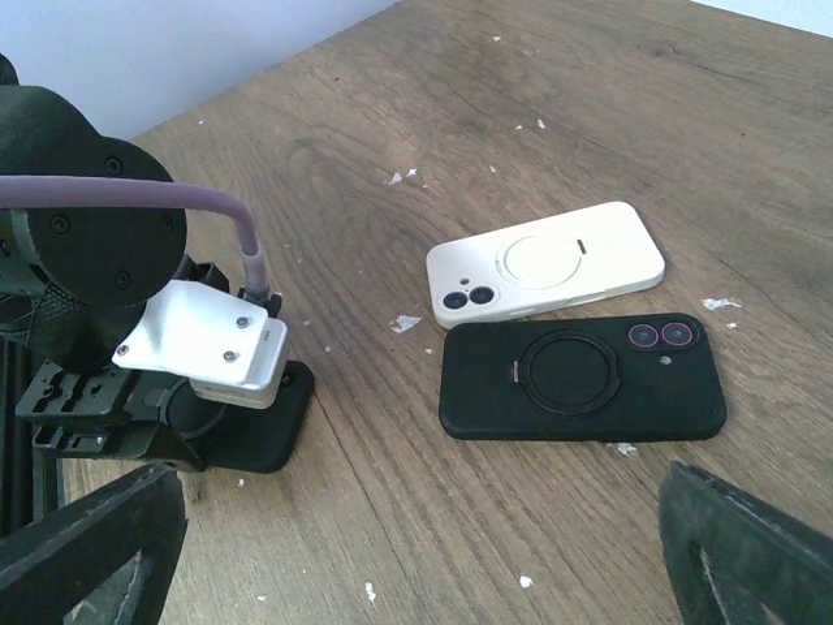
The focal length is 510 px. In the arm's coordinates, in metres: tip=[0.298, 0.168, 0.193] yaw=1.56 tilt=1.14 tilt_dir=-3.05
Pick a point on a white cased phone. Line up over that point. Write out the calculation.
White cased phone: pixel (547, 267)
Going straight down, the gripper lands: below the image
Offset right in the image ≈ 0.052 m
Offset up in the image ≈ 0.206 m
Image right, in the arm's axes = (cos(yaw), sin(yaw)) = (cos(1.56), sin(1.56)) = (0.011, 1.000)
Image up, in the arm's axes = (-sin(yaw), cos(yaw)) = (-1.000, 0.011)
Move = offset right × image right + offset up × image up = 0.052 × (0.011, 1.000) + 0.206 × (-1.000, 0.011) = (-0.205, 0.054) m
Goal = tip + move = (0.298, 0.168) + (-0.205, 0.054) = (0.093, 0.222) m
Distance to move = √((-0.205)² + 0.054²) = 0.212 m
Lined up already (within 0.02 m)? 0.212 ≥ 0.02, so no
